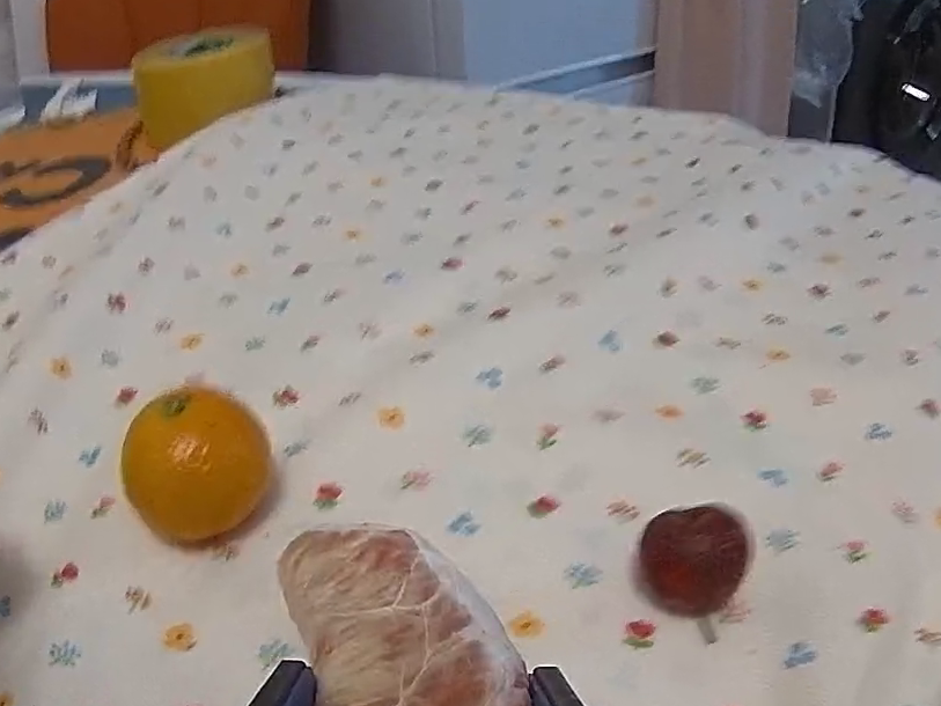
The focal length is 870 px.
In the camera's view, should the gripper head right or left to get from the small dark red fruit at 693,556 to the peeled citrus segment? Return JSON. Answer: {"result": "left"}
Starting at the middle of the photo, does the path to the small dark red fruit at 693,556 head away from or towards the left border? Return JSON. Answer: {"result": "away from"}
